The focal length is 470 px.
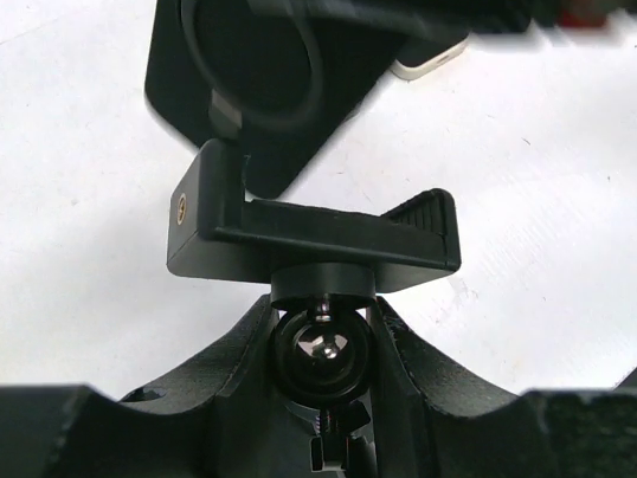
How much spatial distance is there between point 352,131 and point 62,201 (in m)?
0.201

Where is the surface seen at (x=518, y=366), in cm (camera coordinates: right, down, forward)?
(12.8, 8.2, 29.2)

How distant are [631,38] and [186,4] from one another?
41.5 centimetres

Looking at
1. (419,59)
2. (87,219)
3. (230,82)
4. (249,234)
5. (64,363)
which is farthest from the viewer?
(419,59)

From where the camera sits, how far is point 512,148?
0.347 metres

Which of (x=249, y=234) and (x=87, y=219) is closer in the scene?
(x=249, y=234)

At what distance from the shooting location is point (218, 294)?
291 mm

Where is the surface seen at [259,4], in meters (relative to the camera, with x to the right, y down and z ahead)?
(-0.015, -0.061, 0.121)

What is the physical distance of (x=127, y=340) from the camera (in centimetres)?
27.7

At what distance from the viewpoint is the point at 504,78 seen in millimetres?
369

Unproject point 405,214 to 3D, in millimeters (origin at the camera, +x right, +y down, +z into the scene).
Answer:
(26, -7, 137)

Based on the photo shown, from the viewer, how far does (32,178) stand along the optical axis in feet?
1.006

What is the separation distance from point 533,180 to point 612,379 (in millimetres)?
147

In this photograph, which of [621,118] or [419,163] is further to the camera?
[621,118]

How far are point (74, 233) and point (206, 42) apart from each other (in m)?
0.196

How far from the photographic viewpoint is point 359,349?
96 millimetres

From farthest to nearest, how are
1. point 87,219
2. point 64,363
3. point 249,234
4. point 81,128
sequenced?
point 81,128, point 87,219, point 64,363, point 249,234

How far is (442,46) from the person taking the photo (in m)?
0.361

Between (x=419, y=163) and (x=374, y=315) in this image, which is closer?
(x=374, y=315)

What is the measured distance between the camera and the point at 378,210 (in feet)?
1.052

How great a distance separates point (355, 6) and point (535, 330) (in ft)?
0.873

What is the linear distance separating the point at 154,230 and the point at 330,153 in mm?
131

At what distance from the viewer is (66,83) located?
332 mm
